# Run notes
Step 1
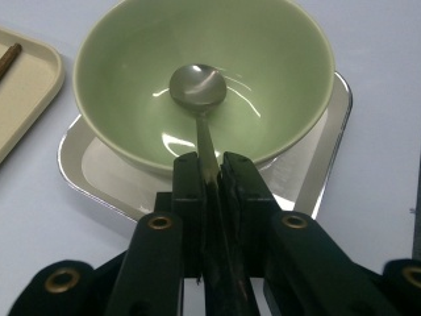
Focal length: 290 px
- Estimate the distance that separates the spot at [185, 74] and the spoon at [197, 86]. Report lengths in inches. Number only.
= 0.5
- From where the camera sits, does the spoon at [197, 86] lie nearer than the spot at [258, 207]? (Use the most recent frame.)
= No.
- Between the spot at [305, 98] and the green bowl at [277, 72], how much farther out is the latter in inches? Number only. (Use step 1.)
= 1.0
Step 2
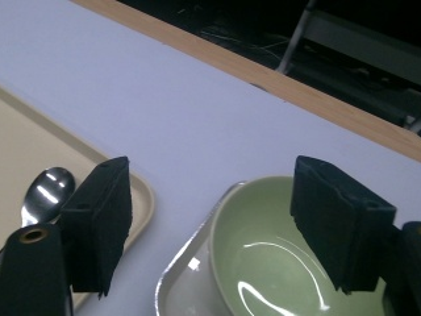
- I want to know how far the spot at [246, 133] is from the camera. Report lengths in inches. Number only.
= 13.3
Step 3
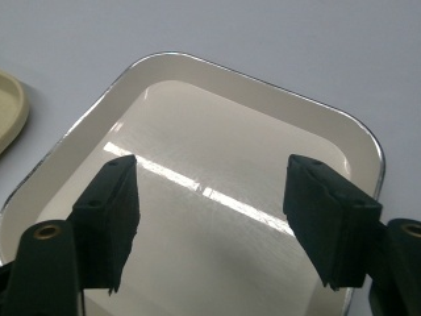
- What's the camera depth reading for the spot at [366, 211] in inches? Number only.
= 2.7
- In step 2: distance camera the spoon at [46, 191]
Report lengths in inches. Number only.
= 8.4
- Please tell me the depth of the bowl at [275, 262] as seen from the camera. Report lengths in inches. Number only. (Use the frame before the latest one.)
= 8.9
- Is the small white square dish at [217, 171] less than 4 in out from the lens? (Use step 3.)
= No.
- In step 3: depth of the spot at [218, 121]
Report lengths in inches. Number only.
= 7.0
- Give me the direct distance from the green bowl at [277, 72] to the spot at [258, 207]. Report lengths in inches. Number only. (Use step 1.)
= 4.7
